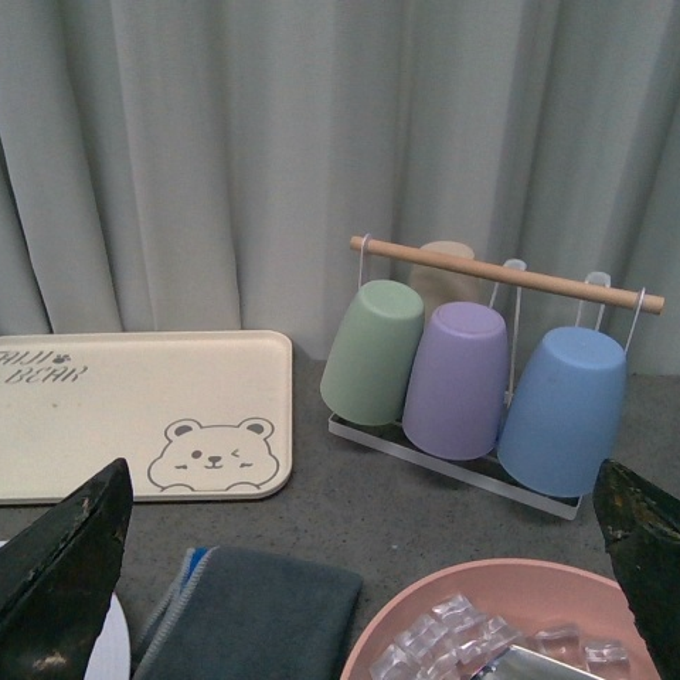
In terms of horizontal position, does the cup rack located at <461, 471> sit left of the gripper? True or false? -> False.
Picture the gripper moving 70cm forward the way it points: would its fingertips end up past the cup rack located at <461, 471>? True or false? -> True.
